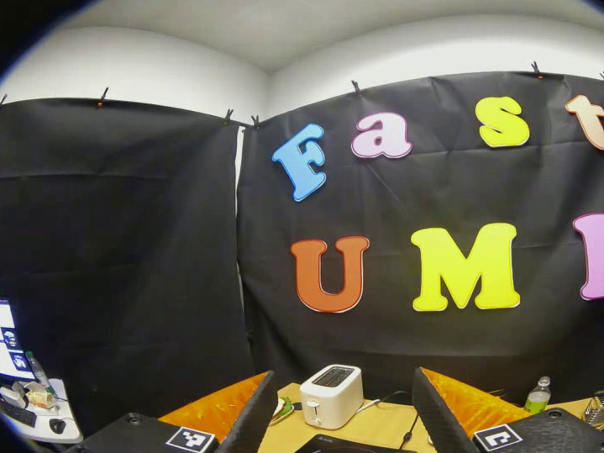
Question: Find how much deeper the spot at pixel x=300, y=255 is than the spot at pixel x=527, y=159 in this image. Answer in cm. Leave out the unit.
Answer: 40.3

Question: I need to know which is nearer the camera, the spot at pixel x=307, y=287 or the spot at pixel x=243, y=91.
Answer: spot at pixel x=307, y=287

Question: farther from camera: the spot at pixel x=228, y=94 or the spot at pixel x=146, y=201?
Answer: spot at pixel x=228, y=94

